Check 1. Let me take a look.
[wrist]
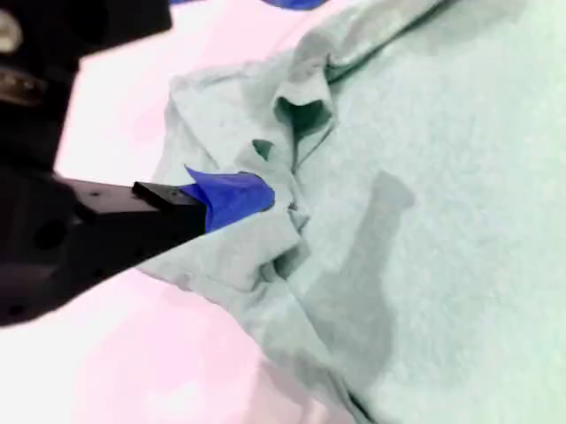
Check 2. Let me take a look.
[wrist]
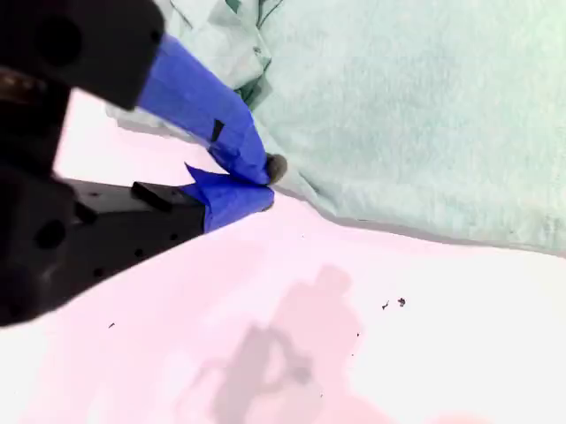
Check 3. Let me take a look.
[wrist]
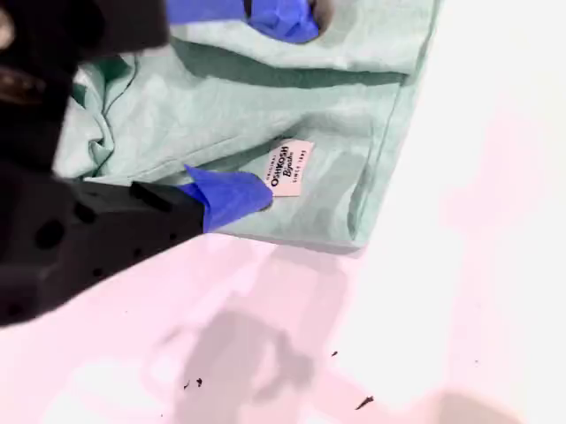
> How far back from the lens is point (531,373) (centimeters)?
The distance between the camera and point (531,373) comes out to 10.3 cm.
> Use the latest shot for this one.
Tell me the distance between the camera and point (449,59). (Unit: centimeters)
Point (449,59) sits 12.3 cm from the camera.
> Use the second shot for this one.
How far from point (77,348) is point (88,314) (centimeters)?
The real-world distance between point (88,314) and point (77,348) is approximately 2.1 cm.
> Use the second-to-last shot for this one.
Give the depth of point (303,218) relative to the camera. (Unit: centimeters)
Point (303,218) sits 16.5 cm from the camera.
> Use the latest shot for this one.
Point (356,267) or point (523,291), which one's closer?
Between point (356,267) and point (523,291), the nearer to the camera turns out to be point (523,291).
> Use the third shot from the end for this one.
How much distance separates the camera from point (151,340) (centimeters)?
The range from the camera to point (151,340) is 19.9 cm.
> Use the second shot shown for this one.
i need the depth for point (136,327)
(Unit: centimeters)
The camera depth at point (136,327) is 20.1 cm.
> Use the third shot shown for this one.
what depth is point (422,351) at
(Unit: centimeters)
From the look of it, point (422,351) is 11.6 cm from the camera.
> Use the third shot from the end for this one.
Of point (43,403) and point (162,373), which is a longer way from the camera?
Of the pair point (43,403) and point (162,373), the one farther out is point (43,403).
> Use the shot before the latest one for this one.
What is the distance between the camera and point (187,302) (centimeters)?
Relative to the camera, point (187,302) sits at a depth of 18.8 cm.
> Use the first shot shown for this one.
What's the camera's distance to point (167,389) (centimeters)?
In camera coordinates, point (167,389) has a depth of 18.6 cm.
